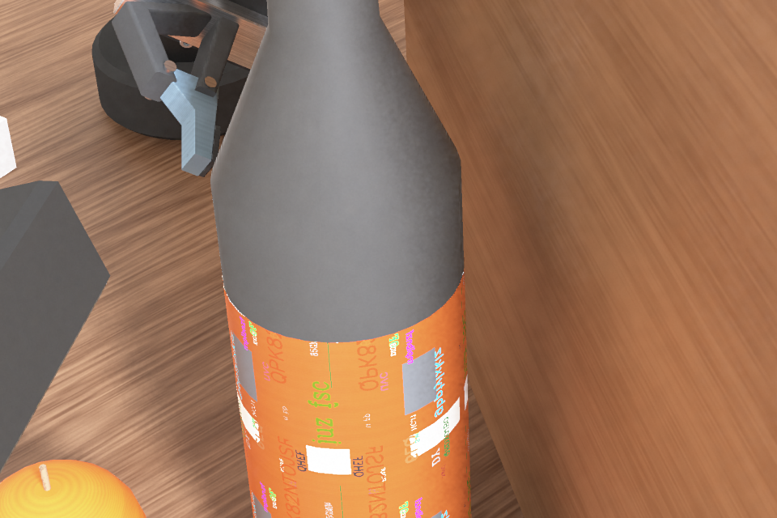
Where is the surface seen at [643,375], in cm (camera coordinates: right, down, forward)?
(6.9, 3.2, 49.2)

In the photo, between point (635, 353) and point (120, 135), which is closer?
point (635, 353)

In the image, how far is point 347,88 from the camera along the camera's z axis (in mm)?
505

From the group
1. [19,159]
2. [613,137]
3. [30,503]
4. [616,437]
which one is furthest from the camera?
[19,159]

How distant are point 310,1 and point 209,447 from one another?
0.911 ft

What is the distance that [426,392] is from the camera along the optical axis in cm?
56.0

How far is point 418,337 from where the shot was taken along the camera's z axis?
54.5 centimetres

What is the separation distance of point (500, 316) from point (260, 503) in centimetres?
12.0

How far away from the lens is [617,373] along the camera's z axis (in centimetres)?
51.7

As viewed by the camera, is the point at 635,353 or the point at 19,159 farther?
the point at 19,159

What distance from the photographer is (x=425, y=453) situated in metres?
0.574

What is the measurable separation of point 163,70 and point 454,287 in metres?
0.130

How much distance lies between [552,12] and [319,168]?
81 mm

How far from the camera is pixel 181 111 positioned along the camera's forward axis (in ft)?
2.000

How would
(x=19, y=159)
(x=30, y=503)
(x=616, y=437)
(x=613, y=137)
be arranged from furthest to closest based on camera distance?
(x=19, y=159), (x=30, y=503), (x=616, y=437), (x=613, y=137)

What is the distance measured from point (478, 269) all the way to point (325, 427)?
0.149m

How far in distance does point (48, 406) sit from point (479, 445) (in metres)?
0.181

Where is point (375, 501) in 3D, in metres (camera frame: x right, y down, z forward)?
(-0.004, 0.077, 0.577)

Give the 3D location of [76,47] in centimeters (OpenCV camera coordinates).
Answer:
(-17.1, -11.6, 98.7)

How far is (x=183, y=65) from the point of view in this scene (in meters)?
0.898

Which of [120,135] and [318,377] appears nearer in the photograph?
[318,377]

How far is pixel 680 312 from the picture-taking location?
45.0 centimetres

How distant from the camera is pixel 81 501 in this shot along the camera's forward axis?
2.039ft
